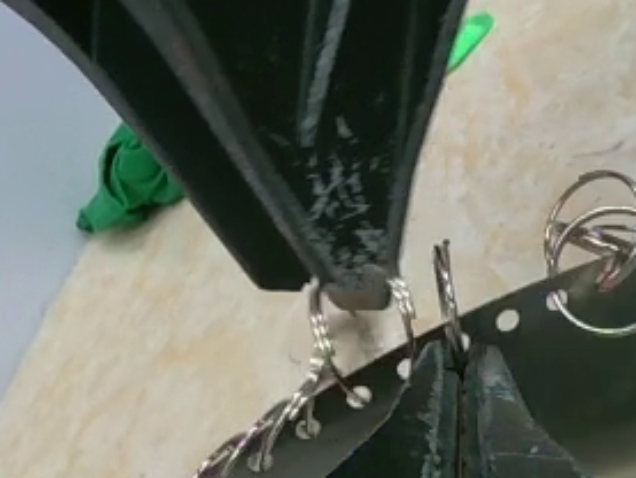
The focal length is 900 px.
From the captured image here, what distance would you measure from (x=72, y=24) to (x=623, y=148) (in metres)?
0.260

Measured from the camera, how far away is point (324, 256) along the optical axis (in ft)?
0.553

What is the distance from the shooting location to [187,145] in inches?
7.83

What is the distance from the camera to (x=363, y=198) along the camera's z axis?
0.171 meters

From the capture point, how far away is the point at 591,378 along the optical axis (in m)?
0.146

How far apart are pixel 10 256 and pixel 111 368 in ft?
0.663

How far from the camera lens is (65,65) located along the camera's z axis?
2.807 ft

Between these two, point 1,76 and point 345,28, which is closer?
point 345,28

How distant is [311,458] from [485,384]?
4.6cm

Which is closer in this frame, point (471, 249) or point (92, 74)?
point (92, 74)

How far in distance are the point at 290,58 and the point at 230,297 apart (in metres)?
0.396

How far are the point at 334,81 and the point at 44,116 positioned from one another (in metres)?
0.704

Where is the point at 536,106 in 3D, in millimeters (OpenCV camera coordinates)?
(110, -67, 444)

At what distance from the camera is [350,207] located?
0.170 metres

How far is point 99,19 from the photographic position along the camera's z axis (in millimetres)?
189

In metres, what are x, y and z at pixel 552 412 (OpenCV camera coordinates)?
(0.040, 0.029, 0.148)

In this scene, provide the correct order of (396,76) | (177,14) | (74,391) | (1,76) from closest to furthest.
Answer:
1. (177,14)
2. (396,76)
3. (74,391)
4. (1,76)

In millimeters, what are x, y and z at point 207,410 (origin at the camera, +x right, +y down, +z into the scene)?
(-57, 90, 487)

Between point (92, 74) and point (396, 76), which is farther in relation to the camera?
point (92, 74)

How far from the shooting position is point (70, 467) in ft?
1.842

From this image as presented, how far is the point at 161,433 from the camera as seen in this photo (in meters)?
0.507

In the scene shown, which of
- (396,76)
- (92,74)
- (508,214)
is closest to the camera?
(396,76)

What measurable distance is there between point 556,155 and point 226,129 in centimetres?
27.8
